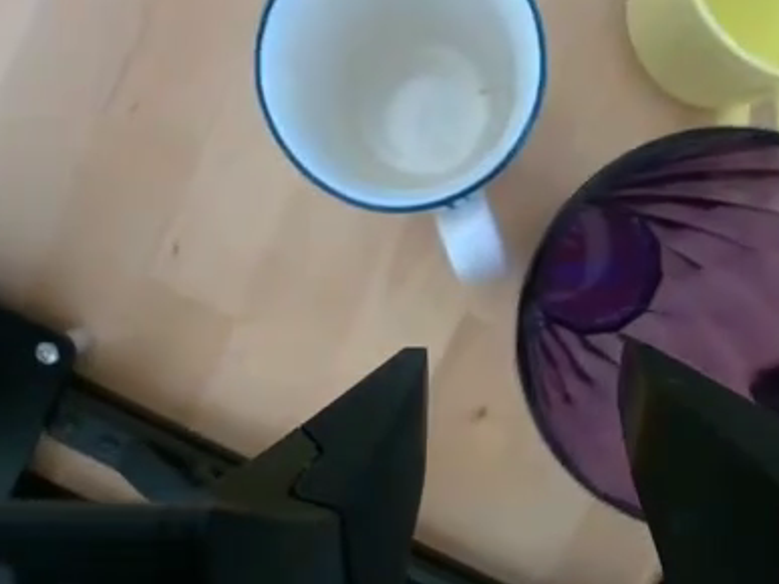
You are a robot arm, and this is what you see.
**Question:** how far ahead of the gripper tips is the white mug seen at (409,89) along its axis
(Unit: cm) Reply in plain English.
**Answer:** The forward distance from the fingertips along the gripper's pointing direction to the white mug seen at (409,89) is 20.3cm.

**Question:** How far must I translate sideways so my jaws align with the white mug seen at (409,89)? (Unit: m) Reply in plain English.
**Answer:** Measured left/right from the fingertips, the white mug seen at (409,89) sits 0.028m to the left.

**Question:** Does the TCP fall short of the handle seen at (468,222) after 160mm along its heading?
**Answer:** nope

